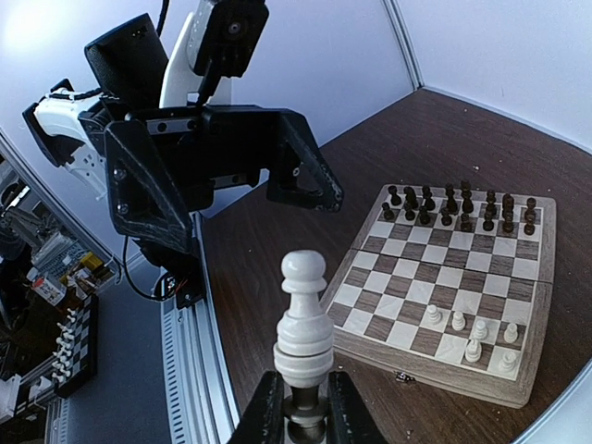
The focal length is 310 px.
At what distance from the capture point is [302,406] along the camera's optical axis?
82mm

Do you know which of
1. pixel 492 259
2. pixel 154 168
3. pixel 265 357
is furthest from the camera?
pixel 265 357

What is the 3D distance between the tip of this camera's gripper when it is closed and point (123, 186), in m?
0.138

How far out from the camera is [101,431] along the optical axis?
41.4 cm

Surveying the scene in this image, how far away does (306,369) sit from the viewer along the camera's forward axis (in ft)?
0.257

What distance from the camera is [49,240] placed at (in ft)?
2.450

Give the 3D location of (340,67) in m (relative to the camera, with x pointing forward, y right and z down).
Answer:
(0.736, 0.103, -0.389)

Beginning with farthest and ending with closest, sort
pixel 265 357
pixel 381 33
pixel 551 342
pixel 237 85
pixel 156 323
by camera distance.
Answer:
pixel 381 33 > pixel 237 85 > pixel 156 323 > pixel 265 357 > pixel 551 342

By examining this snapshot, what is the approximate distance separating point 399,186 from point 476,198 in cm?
13.8

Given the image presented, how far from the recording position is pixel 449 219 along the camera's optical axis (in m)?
0.405

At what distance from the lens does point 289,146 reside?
0.209m

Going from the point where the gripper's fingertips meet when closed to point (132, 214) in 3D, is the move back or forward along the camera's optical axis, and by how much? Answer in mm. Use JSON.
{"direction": "forward", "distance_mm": 70}

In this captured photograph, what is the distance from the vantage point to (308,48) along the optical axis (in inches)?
27.00

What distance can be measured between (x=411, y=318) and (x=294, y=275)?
30.9 cm

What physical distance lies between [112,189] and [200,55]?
0.089 metres

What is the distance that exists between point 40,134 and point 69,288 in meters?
0.602

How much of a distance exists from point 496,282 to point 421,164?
0.993 ft

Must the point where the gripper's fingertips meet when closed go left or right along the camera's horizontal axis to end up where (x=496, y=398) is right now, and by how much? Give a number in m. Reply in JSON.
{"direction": "right", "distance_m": 0.192}

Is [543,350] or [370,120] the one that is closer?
[543,350]

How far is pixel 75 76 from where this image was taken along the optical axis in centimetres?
52.1

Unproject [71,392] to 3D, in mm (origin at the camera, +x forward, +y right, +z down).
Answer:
(514, -530, 401)

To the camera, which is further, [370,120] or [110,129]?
[370,120]

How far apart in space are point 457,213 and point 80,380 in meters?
0.814

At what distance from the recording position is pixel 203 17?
0.135 m

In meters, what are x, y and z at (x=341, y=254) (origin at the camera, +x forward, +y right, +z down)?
(0.495, 0.065, 0.057)

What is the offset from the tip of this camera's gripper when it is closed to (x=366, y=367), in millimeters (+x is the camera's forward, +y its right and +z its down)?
(255, 79, 126)

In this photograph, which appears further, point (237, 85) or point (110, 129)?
point (237, 85)
